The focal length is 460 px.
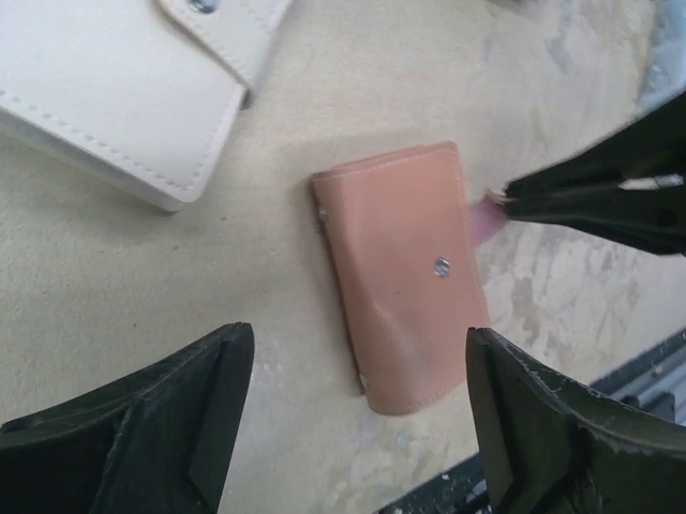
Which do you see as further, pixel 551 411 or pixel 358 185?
pixel 358 185

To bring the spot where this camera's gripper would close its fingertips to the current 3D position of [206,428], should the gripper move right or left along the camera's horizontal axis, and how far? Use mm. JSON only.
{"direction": "left", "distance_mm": 37}

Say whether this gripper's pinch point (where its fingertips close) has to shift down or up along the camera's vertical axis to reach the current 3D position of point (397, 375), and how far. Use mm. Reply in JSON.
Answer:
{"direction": "down", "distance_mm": 23}

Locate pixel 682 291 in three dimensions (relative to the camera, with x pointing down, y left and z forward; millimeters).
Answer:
(39, -378, 482)

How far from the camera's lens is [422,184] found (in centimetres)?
19.1

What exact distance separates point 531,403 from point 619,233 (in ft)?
0.44

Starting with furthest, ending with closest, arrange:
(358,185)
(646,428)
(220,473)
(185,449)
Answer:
(358,185)
(220,473)
(185,449)
(646,428)

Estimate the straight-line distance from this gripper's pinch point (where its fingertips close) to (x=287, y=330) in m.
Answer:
0.05

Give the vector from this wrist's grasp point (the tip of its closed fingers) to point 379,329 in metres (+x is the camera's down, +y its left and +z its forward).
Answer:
(0.004, -0.010, 0.035)

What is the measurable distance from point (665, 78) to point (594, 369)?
0.26 m

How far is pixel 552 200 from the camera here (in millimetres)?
198

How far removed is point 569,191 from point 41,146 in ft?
0.63

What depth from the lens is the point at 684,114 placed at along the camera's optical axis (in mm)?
146

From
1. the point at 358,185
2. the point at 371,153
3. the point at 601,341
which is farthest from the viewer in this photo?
the point at 601,341

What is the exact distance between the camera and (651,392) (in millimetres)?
431

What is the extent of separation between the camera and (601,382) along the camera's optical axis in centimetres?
36.9

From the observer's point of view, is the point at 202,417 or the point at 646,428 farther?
the point at 202,417

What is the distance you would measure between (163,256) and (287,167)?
58mm

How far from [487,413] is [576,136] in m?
0.28

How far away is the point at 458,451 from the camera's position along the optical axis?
0.26 meters

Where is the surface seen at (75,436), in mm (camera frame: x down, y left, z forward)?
(25, 37, 67)

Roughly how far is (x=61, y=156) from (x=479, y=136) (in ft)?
0.66

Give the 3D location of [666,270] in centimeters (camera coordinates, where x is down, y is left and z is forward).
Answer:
(1.4, -33.3, 44.8)

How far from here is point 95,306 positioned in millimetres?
147

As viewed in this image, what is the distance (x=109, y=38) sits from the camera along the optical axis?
11.9cm

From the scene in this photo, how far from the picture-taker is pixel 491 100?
261 mm

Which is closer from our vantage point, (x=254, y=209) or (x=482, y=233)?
(x=254, y=209)
